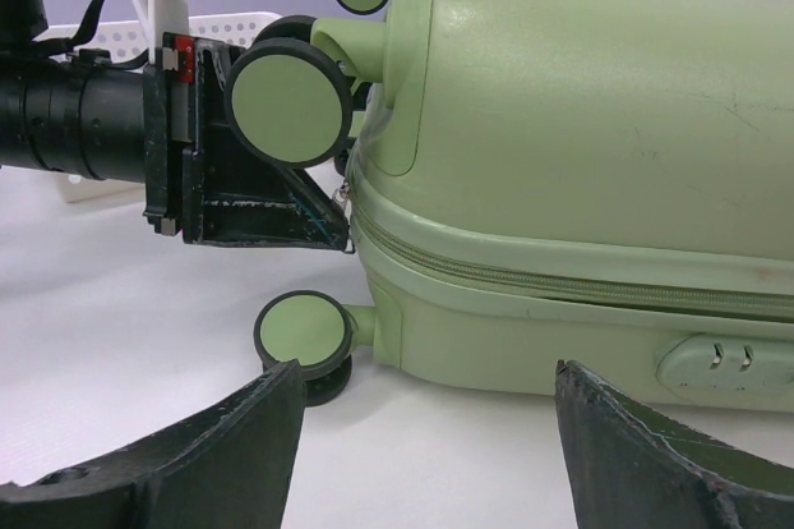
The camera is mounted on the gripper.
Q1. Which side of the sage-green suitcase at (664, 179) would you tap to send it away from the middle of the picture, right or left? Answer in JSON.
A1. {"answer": "left"}

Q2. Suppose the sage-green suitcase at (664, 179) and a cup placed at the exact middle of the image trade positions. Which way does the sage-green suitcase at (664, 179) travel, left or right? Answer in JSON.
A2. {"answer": "left"}

